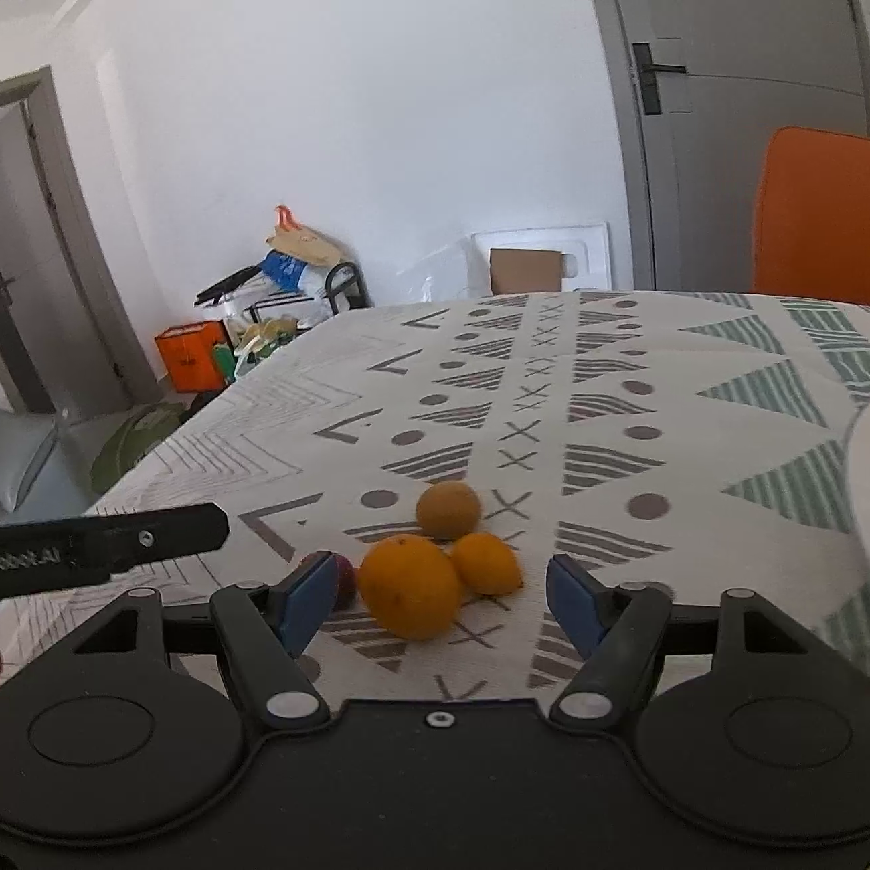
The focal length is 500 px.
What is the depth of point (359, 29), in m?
1.233
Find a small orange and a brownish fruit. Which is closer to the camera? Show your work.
Small orange: at (409, 584), depth ~ 16.2 cm
Brownish fruit: at (450, 508), depth ~ 20.6 cm
Comparison: 16.2 < 20.6
Answer: small orange
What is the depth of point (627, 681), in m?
0.061
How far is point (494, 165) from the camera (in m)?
1.423
